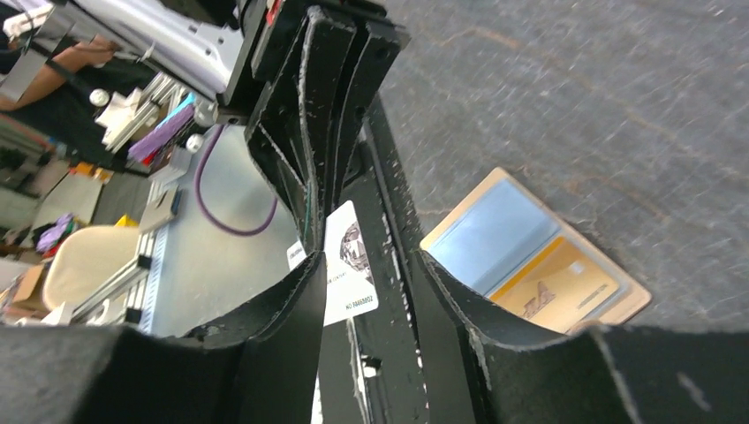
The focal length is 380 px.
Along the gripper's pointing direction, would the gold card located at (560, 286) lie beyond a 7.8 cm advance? no
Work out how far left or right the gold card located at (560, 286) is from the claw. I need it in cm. 13.6 cm right
